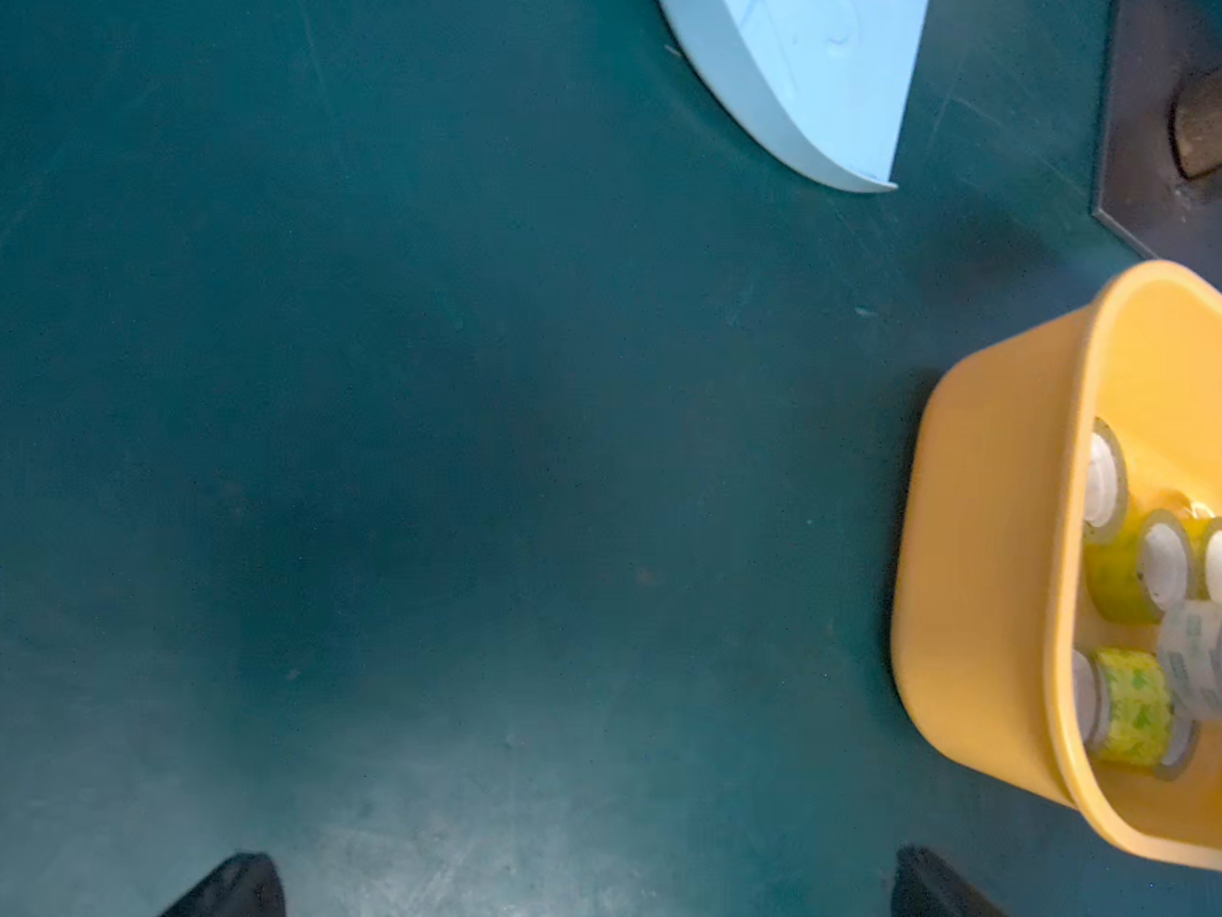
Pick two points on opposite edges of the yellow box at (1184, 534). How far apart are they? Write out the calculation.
Real size: about 16.2 cm
Edges: (1135, 853), (1221, 296)
Apparent size = sqrt((1221 - 1135)^2 + (853 - 296)^2) = 564 px
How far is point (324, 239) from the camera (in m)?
0.150
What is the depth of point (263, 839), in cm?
13.8
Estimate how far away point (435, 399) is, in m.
0.158
